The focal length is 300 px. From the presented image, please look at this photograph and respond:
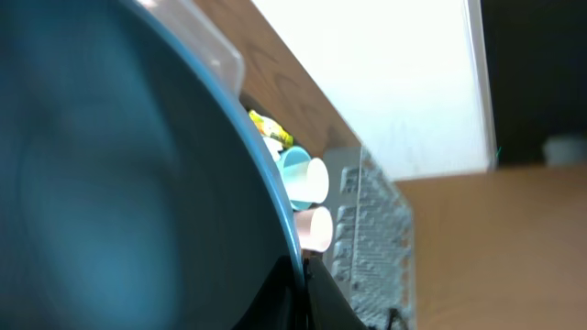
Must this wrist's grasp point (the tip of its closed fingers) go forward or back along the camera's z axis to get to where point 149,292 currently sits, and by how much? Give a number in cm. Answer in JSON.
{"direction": "forward", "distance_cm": 4.9}

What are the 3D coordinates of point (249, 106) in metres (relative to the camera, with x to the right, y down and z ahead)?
(-0.084, -0.106, 0.538)

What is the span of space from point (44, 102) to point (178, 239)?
84 mm

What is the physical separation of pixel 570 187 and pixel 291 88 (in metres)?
0.911

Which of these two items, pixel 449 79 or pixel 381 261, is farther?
pixel 381 261

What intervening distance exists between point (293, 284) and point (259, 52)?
573 millimetres

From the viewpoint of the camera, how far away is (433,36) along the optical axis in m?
0.614

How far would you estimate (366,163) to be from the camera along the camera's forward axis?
82.2 cm

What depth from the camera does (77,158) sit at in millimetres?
140

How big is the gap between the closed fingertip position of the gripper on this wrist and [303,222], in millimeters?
424

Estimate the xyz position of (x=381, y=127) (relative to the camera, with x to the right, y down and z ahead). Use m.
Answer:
(0.266, -0.118, 0.929)

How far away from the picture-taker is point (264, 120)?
0.553 metres

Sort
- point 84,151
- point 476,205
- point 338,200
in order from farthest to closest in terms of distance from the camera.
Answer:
1. point 476,205
2. point 338,200
3. point 84,151

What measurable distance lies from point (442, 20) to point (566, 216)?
2.420 ft

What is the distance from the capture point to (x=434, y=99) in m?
0.783

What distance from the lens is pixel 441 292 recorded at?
3.198 feet

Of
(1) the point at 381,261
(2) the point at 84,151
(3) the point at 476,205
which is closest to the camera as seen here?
(2) the point at 84,151

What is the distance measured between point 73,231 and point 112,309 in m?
0.044

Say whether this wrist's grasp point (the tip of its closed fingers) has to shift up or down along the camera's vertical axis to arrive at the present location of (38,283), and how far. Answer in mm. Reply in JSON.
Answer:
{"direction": "down", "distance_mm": 26}

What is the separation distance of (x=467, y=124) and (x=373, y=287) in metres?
0.538

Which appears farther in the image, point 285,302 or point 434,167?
point 434,167

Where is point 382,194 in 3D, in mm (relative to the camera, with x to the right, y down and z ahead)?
(266, 90, 918)

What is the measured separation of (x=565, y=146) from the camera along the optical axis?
2.950 ft

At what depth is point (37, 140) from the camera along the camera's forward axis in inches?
5.42

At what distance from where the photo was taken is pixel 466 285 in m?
0.944

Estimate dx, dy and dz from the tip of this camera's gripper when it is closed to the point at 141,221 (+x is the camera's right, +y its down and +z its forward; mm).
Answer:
(-72, -7, 46)

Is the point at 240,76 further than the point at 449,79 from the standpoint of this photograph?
No
